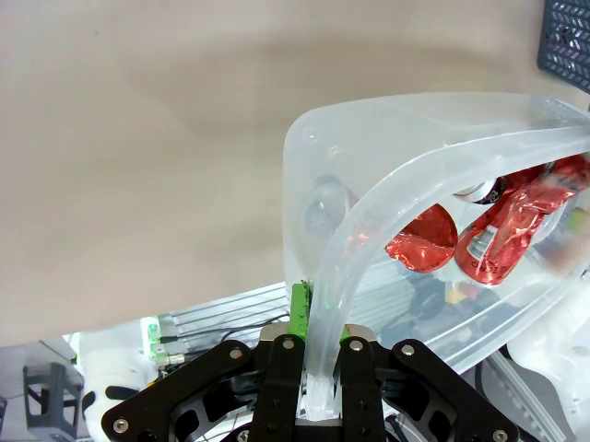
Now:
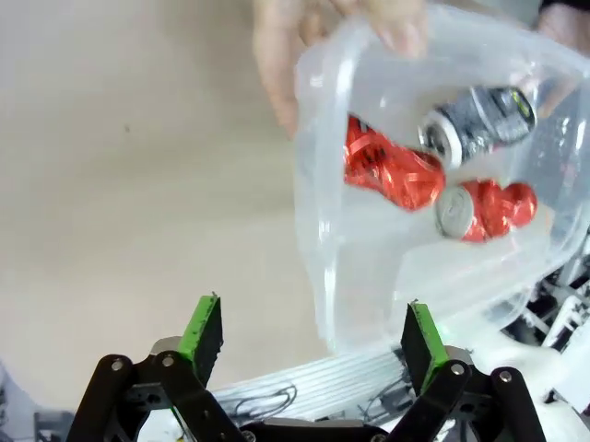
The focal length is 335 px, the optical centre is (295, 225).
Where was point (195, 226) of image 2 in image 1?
[152, 61]
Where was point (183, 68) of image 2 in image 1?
out of view
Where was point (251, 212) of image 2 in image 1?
[228, 40]
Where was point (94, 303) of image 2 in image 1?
[24, 186]
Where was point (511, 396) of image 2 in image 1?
on the gripper
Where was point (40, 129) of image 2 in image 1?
out of view
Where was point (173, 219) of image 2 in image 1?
[122, 51]
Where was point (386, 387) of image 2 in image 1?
[393, 319]
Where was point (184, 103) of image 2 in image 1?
out of view
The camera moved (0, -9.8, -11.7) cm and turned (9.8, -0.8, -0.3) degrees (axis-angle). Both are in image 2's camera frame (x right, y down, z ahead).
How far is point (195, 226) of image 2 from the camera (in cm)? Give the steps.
Same point in image 1: (152, 61)
Lens distortion: too large to triangulate
Depth by eye ≈ 37.9 cm
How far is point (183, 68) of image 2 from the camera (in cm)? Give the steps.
Same point in image 1: out of view, so can't triangulate
Depth by eye ≈ 29.7 cm
